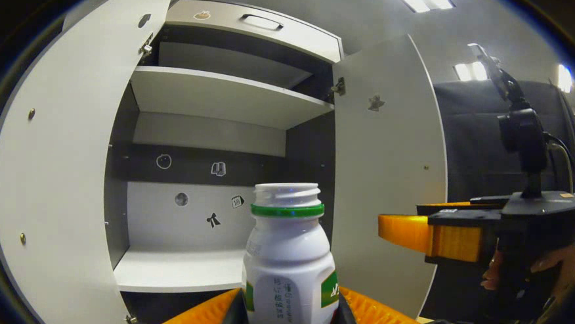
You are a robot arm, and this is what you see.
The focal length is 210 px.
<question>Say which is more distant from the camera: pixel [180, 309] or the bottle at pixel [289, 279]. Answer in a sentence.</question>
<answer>From the camera's viewpoint, the farther of pixel [180, 309] and the bottle at pixel [289, 279] is pixel [180, 309].</answer>
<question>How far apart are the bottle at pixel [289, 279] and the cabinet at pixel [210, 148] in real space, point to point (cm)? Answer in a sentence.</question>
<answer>distance from the bottle at pixel [289, 279] to the cabinet at pixel [210, 148] is roughly 58.3 centimeters</answer>
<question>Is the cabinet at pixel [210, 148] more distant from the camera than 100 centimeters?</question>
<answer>nope</answer>
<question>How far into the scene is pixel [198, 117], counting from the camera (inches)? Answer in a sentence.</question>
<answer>From the lens, pixel [198, 117] is about 23.5 inches away.</answer>
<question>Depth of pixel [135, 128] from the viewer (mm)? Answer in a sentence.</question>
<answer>Relative to the camera, pixel [135, 128] sits at a depth of 483 millimeters.</answer>
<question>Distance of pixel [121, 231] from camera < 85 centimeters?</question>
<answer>yep</answer>
